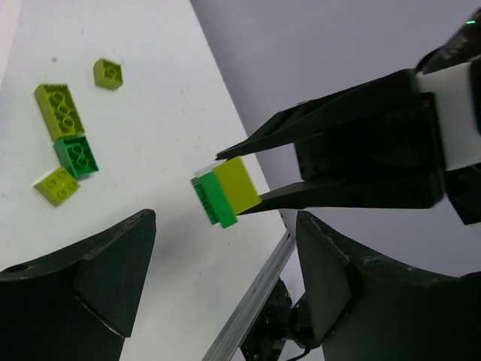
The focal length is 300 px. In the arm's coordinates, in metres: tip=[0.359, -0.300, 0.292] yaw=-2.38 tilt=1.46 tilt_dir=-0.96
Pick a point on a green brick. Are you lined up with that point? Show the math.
Green brick: pixel (77, 156)
Spot straight below the gripper: (16, 277)
Gap right in the image ~ 0.011 m
Gap up in the image ~ 0.142 m
Image right, in the arm's axes = (cos(yaw), sin(yaw)) = (cos(-2.38), sin(-2.38)) = (-0.724, -0.690)
Image up, in the arm's axes = (-sin(yaw), cos(yaw)) = (0.690, -0.724)
Move = gap right * image right + gap up * image up = 0.011 * (-0.724, -0.690) + 0.142 * (0.690, -0.724) = (0.090, -0.110) m
Target = tip + move = (0.359, -0.300) + (0.090, -0.110) = (0.449, -0.410) m
Length of the move = sqrt(0.090**2 + (-0.110)**2) = 0.142 m
Lined up (within 0.02 m)? 0.142 >= 0.02, so no
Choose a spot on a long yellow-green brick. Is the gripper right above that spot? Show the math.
Long yellow-green brick: pixel (58, 110)
Spot straight below the gripper: (16, 277)
Gap right in the image ~ -0.026 m (as if seen from straight overhead; perspective puts the point's pixel right of the landing spot)
Gap up in the image ~ 0.183 m
Image right, in the arm's axes = (cos(yaw), sin(yaw)) = (cos(-2.38), sin(-2.38)) = (-0.724, -0.690)
Image up, in the arm's axes = (-sin(yaw), cos(yaw)) = (0.690, -0.724)
Move = gap right * image right + gap up * image up = -0.026 * (-0.724, -0.690) + 0.183 * (0.690, -0.724) = (0.145, -0.115) m
Target = tip + move = (0.359, -0.300) + (0.145, -0.115) = (0.504, -0.415) m
Length of the move = sqrt(0.145**2 + (-0.115)**2) = 0.185 m
Lined up (within 0.02 m)? 0.185 >= 0.02, so no
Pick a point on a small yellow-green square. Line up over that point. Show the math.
Small yellow-green square: pixel (109, 73)
Spot straight below the gripper: (16, 277)
Gap right in the image ~ 0.014 m
Gap up in the image ~ 0.280 m
Image right, in the arm's axes = (cos(yaw), sin(yaw)) = (cos(-2.38), sin(-2.38)) = (-0.724, -0.690)
Image up, in the arm's axes = (-sin(yaw), cos(yaw)) = (0.690, -0.724)
Move = gap right * image right + gap up * image up = 0.014 * (-0.724, -0.690) + 0.280 * (0.690, -0.724) = (0.183, -0.212) m
Target = tip + move = (0.359, -0.300) + (0.183, -0.212) = (0.542, -0.512) m
Length of the move = sqrt(0.183**2 + (-0.212)**2) = 0.280 m
Already lined up (within 0.02 m)? 0.280 >= 0.02, so no
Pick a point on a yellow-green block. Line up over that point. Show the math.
Yellow-green block: pixel (57, 185)
Spot straight below the gripper: (16, 277)
Gap right in the image ~ 0.001 m
Gap up in the image ~ 0.098 m
Image right, in the arm's axes = (cos(yaw), sin(yaw)) = (cos(-2.38), sin(-2.38)) = (-0.724, -0.690)
Image up, in the arm's axes = (-sin(yaw), cos(yaw)) = (0.690, -0.724)
Move = gap right * image right + gap up * image up = 0.001 * (-0.724, -0.690) + 0.098 * (0.690, -0.724) = (0.067, -0.072) m
Target = tip + move = (0.359, -0.300) + (0.067, -0.072) = (0.426, -0.372) m
Length of the move = sqrt(0.067**2 + (-0.072)**2) = 0.098 m
Already lined up (within 0.02 m)? 0.098 >= 0.02, so no
